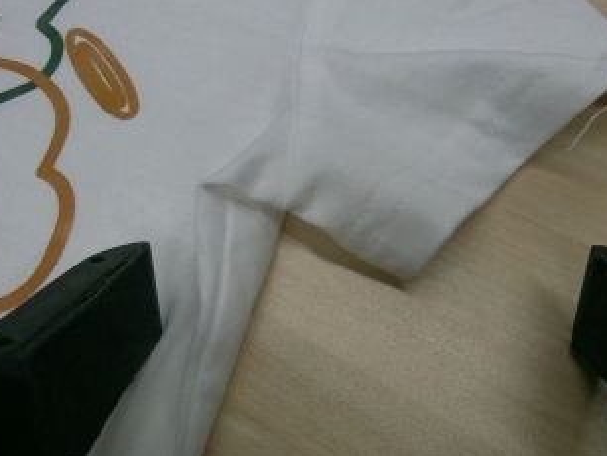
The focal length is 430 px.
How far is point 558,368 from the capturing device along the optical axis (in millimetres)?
92

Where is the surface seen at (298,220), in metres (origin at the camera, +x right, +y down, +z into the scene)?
(-0.001, -0.002, 0.110)

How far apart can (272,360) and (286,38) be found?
98 millimetres

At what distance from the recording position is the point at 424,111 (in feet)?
0.375

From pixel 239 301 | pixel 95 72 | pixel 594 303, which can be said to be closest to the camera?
pixel 594 303

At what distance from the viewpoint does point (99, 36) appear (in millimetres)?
136

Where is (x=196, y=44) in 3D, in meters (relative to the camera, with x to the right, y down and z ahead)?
(-0.033, -0.057, 0.134)

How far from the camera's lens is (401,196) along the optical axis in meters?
0.100

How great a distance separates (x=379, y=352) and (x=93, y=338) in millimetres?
58

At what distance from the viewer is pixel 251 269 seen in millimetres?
101

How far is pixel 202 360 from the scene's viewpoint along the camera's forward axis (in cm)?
9.2

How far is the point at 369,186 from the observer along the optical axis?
0.101 meters

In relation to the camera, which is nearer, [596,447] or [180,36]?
[596,447]

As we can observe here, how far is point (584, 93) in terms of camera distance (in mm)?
99

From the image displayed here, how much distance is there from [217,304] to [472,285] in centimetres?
6.0

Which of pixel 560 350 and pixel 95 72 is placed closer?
pixel 560 350

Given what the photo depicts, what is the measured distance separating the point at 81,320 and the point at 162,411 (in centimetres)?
3.2

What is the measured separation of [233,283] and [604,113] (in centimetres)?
11.7

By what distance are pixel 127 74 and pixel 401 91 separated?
0.264 feet

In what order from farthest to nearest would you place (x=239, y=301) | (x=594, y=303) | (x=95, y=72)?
(x=95, y=72), (x=239, y=301), (x=594, y=303)

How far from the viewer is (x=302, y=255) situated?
106mm

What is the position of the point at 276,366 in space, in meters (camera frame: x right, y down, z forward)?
(-0.006, 0.030, 0.095)
